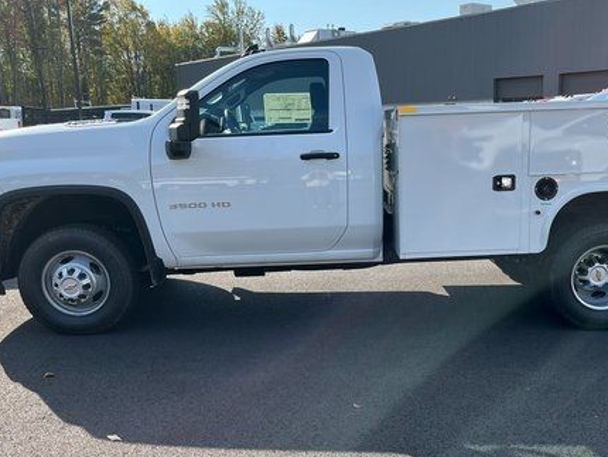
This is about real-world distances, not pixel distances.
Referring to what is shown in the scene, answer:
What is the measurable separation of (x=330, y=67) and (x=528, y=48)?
19.8 m

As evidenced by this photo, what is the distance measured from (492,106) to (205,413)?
115 inches

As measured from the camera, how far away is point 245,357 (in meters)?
5.18

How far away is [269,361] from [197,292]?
237 centimetres

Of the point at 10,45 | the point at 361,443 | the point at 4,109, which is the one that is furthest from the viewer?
the point at 10,45

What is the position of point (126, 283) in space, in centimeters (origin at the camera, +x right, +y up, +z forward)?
(-142, -45, 567)

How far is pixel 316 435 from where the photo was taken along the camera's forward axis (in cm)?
386

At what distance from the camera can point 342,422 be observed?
3996mm

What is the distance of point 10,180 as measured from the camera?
18.0 feet

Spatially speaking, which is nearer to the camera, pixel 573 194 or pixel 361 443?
pixel 361 443

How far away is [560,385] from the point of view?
14.3 ft

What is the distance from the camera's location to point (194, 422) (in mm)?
4081

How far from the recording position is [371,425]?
394 centimetres

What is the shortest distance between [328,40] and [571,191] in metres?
19.8

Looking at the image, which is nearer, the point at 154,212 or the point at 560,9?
the point at 154,212

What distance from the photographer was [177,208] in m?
5.40

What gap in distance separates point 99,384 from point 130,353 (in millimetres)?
599

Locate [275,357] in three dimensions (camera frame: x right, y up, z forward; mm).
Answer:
(-215, -960, 5147)

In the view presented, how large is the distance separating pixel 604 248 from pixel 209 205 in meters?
3.12

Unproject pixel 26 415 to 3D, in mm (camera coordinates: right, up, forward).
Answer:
(-1690, -1142, 4306)

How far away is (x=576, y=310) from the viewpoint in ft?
17.6

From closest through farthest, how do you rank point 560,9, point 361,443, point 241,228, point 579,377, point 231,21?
point 361,443 → point 579,377 → point 241,228 → point 560,9 → point 231,21

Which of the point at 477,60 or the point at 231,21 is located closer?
the point at 477,60
